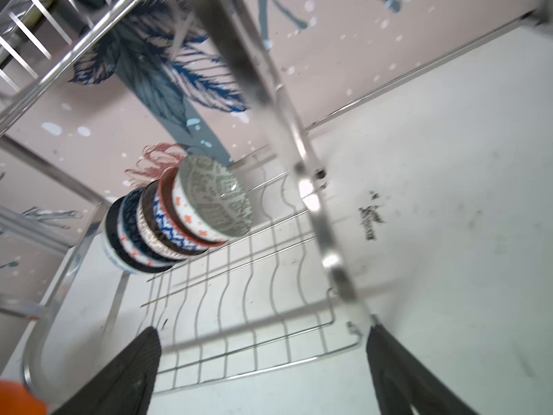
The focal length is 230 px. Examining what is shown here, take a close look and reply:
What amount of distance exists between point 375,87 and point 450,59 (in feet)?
0.367

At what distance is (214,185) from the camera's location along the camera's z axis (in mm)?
345

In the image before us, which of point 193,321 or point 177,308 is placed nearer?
point 193,321

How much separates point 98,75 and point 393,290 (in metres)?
0.557

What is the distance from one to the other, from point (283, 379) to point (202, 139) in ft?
1.437

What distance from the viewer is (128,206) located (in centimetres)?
28.7

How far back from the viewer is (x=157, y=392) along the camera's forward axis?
0.296 metres

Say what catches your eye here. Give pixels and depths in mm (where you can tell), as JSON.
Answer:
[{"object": "dish rack", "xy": [245, 284], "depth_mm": 329}, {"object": "orange bowl", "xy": [10, 398]}]

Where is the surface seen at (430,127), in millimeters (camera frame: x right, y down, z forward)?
(211, -103, 331)

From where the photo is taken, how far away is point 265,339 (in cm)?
27.6

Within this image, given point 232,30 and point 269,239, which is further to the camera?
point 269,239

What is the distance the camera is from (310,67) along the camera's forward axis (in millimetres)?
419

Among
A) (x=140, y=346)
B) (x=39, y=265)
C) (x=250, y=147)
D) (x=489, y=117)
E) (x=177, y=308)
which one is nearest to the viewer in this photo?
(x=140, y=346)

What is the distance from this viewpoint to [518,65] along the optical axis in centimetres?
32.2

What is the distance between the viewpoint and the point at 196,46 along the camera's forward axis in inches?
15.11

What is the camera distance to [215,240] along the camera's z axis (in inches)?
11.08

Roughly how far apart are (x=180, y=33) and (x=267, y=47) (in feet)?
0.470

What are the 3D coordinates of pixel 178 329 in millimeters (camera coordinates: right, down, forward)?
(-146, 169, 339)
